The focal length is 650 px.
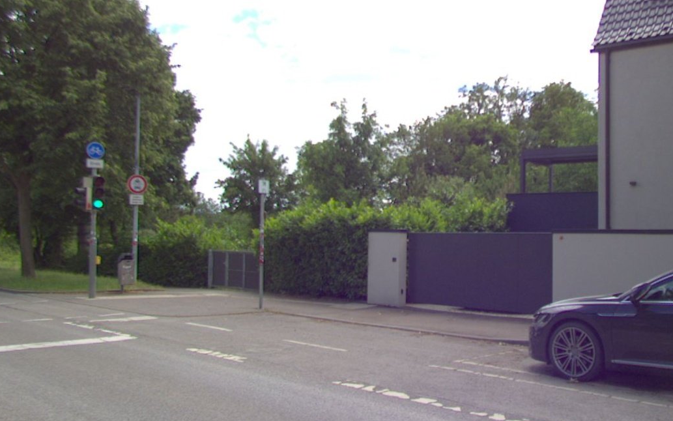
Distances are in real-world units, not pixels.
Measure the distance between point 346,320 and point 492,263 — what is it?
328 cm

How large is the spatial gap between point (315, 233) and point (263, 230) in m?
4.95

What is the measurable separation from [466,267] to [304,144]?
3555cm

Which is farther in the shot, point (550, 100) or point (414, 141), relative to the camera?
point (550, 100)

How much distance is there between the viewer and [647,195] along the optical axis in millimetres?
14788

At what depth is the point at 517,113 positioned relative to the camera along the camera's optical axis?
2937 inches

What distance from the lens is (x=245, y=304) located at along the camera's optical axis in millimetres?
16478

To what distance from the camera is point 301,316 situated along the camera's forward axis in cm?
1403

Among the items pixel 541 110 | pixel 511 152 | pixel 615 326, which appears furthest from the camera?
pixel 541 110

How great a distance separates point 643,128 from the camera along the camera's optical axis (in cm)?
1493

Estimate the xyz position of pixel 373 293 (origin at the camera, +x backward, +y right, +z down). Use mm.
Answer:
(-15813, 917, 1964)

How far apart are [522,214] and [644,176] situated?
661cm

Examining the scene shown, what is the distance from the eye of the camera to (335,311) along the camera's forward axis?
582 inches

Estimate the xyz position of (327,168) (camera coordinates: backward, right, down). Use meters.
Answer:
(-44.97, -0.57, -2.79)

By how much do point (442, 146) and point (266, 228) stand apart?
38616mm

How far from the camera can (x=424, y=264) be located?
15.0m

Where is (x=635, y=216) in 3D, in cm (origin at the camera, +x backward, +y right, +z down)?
(-1496, 721, 14)

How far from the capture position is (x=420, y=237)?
15130 mm

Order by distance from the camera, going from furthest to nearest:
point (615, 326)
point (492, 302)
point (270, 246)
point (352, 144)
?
point (352, 144)
point (270, 246)
point (492, 302)
point (615, 326)

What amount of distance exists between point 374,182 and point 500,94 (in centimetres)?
3203

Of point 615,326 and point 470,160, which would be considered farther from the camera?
point 470,160

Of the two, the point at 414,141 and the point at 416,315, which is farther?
the point at 414,141

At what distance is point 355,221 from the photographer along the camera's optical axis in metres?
16.4
